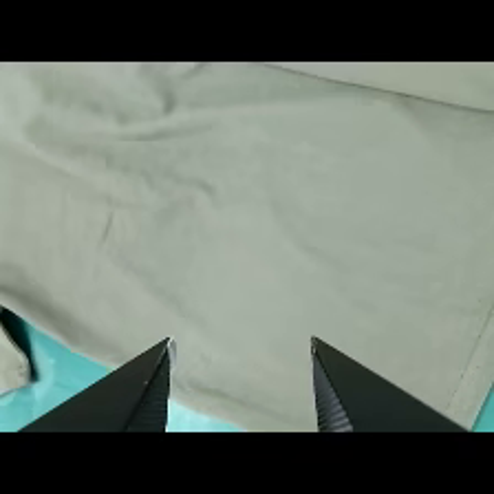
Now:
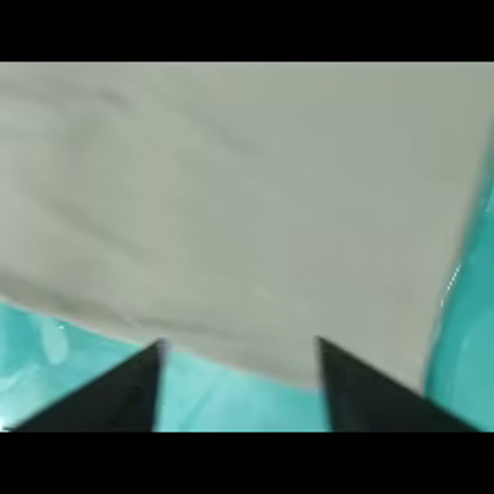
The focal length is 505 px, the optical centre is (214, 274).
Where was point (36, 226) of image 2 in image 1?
[115, 281]
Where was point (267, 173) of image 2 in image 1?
[341, 288]
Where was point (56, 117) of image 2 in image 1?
[162, 197]
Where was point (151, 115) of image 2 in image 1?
[249, 217]
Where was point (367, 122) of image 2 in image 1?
[435, 270]
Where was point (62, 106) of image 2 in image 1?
[171, 189]
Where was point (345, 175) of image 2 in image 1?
[407, 306]
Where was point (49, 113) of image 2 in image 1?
[157, 192]
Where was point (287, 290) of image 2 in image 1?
hidden
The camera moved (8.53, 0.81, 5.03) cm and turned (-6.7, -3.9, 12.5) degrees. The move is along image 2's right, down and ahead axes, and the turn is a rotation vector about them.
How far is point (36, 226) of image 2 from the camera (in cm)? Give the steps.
In image 1: (115, 281)
Lens distortion: small
Corrected for the turn = (115, 281) rotated by (6.7, 3.9, -12.5) degrees = (147, 240)
Shift in x = 147 - 36 = 111 px
Pixels from centre = 147 - 214 = -67 px
Depth = (focal length · move right - pixels from centre · move ahead) / shift = (505 · 8.53 - (-67) · 5.03) / 111 = (4307.65 - (-337.01)) / 111 = 4644.66 / 111 = 41.8 cm
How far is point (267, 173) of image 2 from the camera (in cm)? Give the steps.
In image 1: (341, 288)
Lens distortion: small
Corrected for the turn = (341, 288) rotated by (6.7, 3.9, -12.5) degrees = (373, 197)
Shift in x = 373 - 267 = 106 px
Pixels from centre = 373 - 214 = 159 px
Depth = (focal length · move right - pixels from centre · move ahead) / shift = (505 · 8.53 - 159 · 5.03) / 106 = (4307.65 - 799.77) / 106 = 3507.88 / 106 = 33.1 cm
